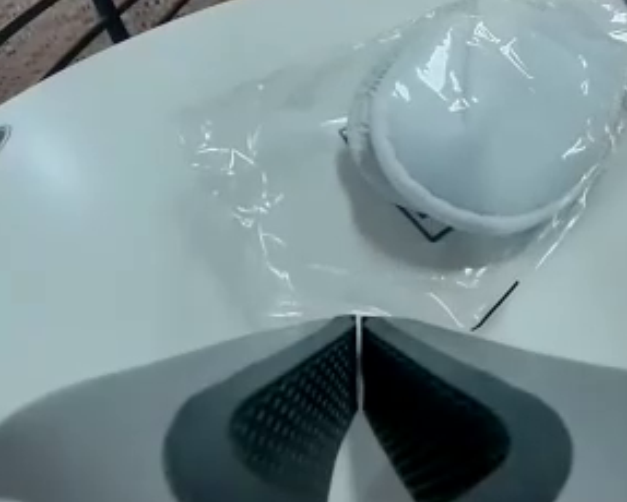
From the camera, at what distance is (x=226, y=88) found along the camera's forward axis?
215 millimetres

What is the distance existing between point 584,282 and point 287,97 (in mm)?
195

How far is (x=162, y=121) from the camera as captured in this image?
0.21 metres

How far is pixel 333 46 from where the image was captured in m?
0.22

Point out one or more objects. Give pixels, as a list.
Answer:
- slipper (492, 121)

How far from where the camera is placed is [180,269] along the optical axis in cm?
15.1

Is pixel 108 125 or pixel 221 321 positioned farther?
pixel 108 125

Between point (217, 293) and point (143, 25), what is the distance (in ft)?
10.75

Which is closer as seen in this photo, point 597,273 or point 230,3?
point 597,273

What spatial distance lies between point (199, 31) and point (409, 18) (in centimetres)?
20.7

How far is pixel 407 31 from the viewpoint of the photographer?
8.62 inches

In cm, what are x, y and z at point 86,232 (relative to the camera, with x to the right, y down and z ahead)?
(-12.6, -0.4, 17.1)

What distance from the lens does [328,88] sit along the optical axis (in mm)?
197

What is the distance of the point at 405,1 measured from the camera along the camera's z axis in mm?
253

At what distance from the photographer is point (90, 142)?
210mm

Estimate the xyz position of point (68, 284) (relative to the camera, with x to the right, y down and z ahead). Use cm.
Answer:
(-12.4, 2.3, 15.7)

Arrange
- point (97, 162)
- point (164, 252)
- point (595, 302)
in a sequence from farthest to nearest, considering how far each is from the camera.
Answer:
point (97, 162) > point (164, 252) > point (595, 302)

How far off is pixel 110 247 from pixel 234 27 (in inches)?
9.26
